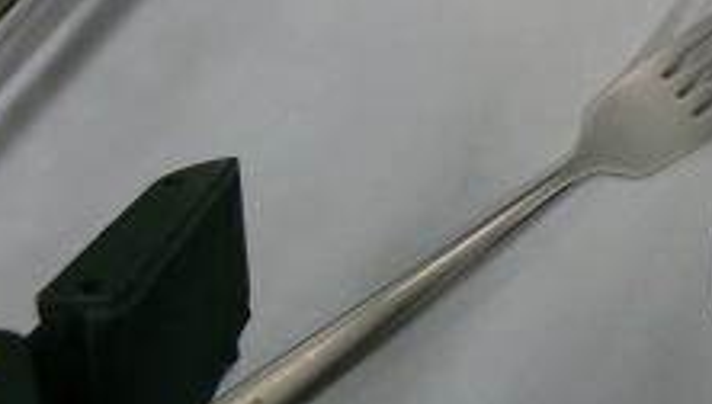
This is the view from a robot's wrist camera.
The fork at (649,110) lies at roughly 16.1 cm from the camera.
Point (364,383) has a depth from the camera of 16.2 cm.
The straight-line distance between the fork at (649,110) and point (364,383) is 9.3 cm.
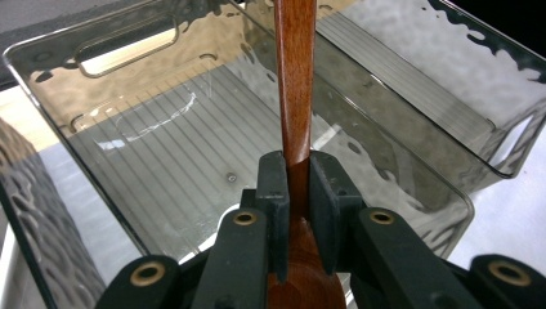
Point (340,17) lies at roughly 36.0 cm from the camera.
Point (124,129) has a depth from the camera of 23.6 cm.
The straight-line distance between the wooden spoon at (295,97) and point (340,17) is 32.6 cm.
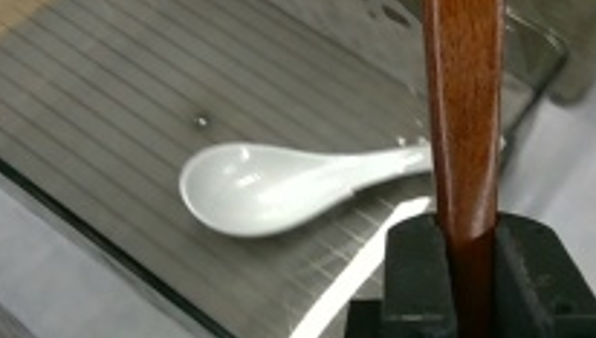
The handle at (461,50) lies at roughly 8.5 cm from the camera.
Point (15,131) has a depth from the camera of 30.7 cm.
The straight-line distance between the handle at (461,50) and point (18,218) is 24.7 cm.
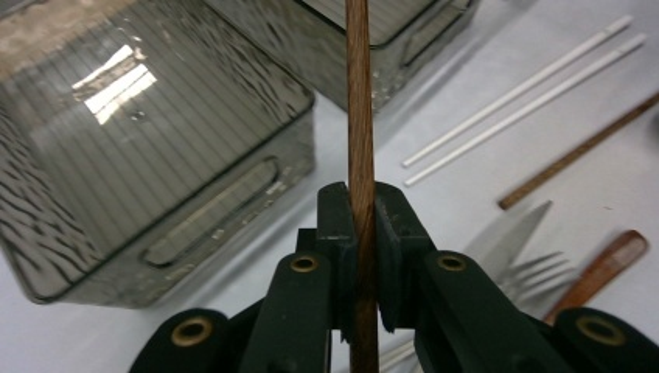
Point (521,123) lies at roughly 25.4 cm from the camera.
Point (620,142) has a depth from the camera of 24.7 cm.
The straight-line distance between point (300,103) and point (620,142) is 23.8 cm.
